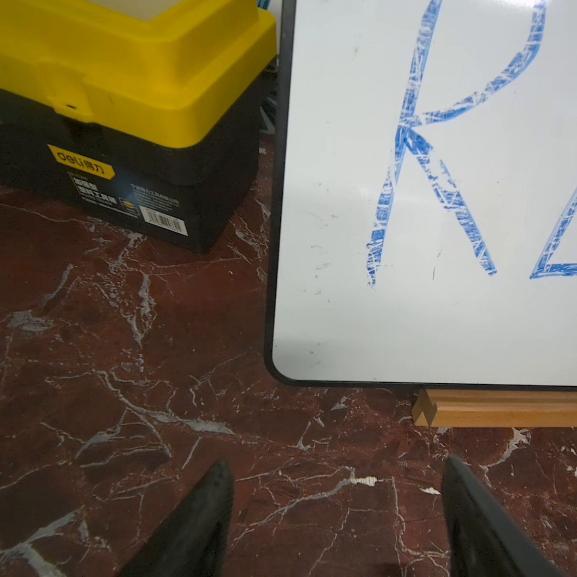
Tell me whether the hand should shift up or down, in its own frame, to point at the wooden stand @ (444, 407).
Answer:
down
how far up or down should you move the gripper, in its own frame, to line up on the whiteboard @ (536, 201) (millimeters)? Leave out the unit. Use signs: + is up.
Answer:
46
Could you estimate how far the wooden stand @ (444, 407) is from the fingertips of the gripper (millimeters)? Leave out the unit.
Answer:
156
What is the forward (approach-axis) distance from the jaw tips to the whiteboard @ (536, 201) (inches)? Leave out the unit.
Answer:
4.7
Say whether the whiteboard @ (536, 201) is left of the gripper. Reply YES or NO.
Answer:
NO
